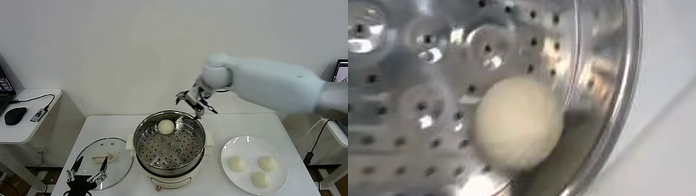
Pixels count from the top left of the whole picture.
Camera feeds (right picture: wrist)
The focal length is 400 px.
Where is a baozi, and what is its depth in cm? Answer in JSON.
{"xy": [519, 123], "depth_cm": 31.6}
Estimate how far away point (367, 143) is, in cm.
29.8
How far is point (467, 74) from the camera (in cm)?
32.4
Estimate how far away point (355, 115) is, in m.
0.291
